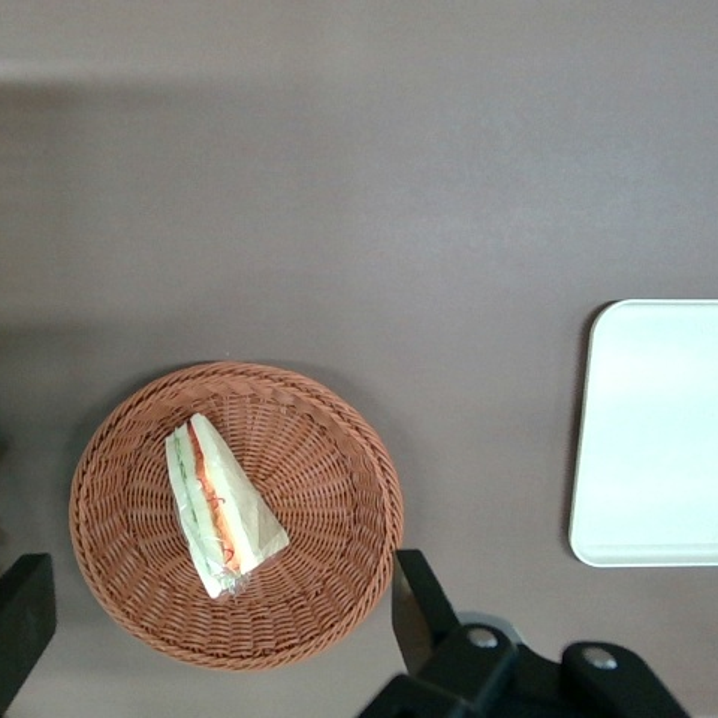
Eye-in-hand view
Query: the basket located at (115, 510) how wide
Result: Around 28.9cm, I'd say.
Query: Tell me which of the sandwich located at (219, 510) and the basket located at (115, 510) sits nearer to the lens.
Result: The sandwich is in front.
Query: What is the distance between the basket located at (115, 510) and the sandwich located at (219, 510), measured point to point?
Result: 13.5cm
